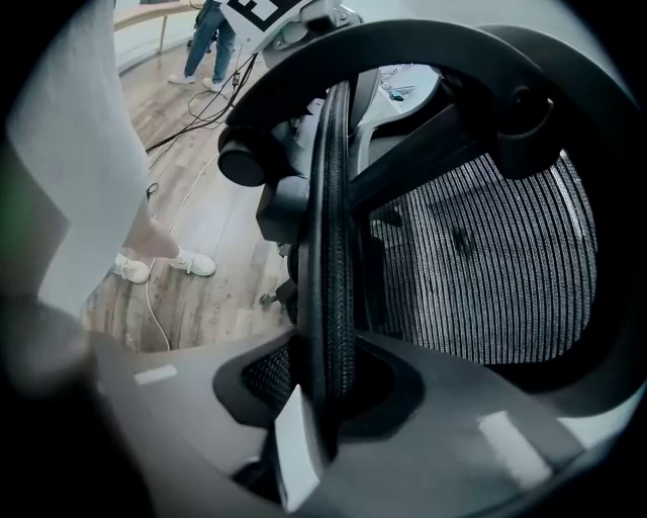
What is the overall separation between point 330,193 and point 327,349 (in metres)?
0.09

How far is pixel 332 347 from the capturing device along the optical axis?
0.07 meters

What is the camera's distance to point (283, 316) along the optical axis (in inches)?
38.40

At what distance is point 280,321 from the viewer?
955 millimetres

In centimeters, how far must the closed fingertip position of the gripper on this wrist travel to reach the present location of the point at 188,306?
94.5

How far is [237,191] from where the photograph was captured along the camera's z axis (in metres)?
0.94

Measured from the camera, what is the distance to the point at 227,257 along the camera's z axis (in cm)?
83.7

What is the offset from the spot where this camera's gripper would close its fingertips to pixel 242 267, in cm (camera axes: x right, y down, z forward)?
(-50.3, 2.5, 77.2)

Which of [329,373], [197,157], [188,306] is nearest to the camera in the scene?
[329,373]

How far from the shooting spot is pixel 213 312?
28.73 inches

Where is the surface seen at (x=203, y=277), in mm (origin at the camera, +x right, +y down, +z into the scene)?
(-687, 129, 734)

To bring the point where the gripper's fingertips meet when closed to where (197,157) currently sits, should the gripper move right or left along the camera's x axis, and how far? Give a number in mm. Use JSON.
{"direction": "left", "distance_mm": 887}

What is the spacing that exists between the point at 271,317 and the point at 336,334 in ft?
3.24

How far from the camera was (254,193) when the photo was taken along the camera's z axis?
3.316ft

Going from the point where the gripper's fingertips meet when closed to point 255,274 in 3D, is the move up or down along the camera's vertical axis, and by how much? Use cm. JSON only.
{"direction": "down", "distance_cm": 7.2}

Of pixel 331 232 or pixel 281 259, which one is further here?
pixel 281 259

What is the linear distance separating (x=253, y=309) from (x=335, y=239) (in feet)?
3.16

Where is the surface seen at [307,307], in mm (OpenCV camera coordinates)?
(-9, 29, 82)

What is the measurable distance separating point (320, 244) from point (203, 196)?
3.631 ft

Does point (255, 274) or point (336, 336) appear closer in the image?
point (336, 336)

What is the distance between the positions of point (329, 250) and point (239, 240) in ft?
3.22

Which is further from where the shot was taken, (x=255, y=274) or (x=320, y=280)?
(x=255, y=274)

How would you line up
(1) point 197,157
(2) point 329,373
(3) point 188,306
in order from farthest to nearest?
(1) point 197,157, (3) point 188,306, (2) point 329,373

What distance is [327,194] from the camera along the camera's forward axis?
3.63 inches

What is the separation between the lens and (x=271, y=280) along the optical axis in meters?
0.98

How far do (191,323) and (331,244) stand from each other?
994 millimetres

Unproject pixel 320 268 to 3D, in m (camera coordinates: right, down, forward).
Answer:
(-0.002, 0.008, 0.084)
